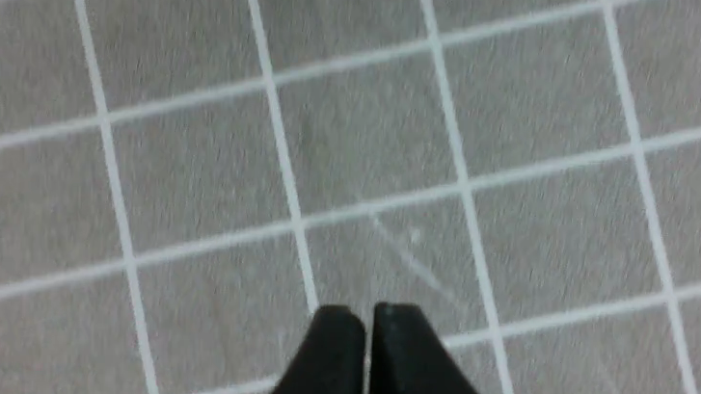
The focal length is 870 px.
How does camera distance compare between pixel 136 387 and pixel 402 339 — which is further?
pixel 136 387

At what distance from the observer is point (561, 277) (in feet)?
0.790

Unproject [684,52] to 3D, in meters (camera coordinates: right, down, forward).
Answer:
(0.092, -0.040, 0.239)

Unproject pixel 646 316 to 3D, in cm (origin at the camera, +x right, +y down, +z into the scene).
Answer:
(8.1, 3.2, 24.0)

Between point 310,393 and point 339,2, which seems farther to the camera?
point 339,2

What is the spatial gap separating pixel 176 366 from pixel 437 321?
73mm

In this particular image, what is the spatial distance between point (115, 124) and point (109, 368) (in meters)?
0.068

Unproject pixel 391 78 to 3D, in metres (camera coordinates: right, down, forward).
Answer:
(0.012, -0.033, 0.241)

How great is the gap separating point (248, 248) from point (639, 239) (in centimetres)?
10.8

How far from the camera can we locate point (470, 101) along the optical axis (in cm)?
24.1

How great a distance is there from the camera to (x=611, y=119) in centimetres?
24.0

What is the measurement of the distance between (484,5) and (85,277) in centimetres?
13.5

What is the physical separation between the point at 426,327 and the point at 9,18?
185mm

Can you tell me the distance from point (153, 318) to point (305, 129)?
0.067 meters

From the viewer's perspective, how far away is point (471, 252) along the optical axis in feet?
0.792

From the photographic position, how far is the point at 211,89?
243 mm

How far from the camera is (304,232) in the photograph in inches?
9.55

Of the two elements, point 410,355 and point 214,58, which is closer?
point 410,355

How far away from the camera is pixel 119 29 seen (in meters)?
0.244

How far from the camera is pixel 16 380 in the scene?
0.804 feet

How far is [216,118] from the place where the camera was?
24.3 cm
